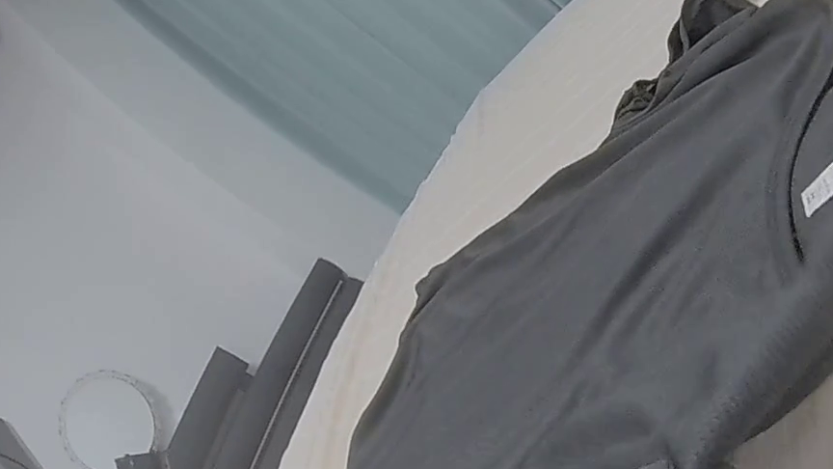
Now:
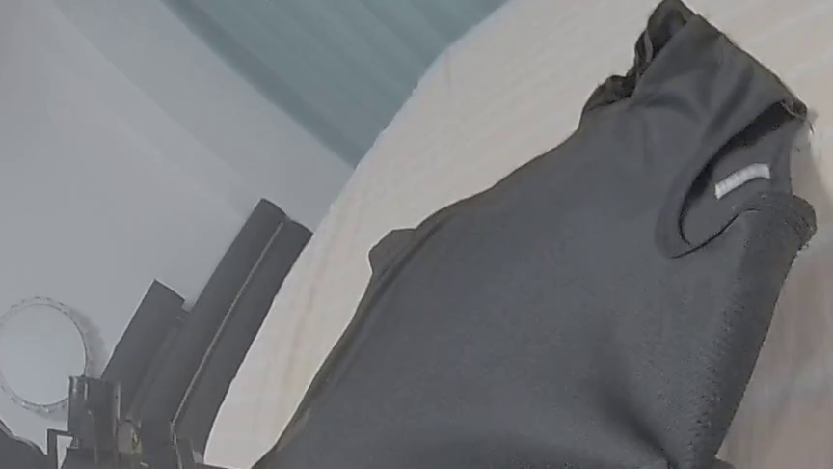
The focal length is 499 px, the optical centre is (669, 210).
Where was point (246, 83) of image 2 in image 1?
[293, 145]
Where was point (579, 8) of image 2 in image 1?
[604, 25]
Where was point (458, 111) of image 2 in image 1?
[489, 152]
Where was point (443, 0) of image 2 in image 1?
[474, 42]
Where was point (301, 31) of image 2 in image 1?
[340, 89]
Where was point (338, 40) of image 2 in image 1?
[377, 93]
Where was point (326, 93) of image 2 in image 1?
[372, 147]
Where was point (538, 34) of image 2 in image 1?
[564, 60]
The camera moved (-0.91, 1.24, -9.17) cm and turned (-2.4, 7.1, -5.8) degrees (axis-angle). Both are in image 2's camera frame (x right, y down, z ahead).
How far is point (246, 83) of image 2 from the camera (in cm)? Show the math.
In image 1: (293, 145)
Lens distortion: too large to triangulate
Depth by eye ≈ 208.1 cm
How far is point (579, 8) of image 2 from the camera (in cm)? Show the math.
In image 1: (604, 25)
Lens distortion: too large to triangulate
Depth by eye ≈ 85.7 cm
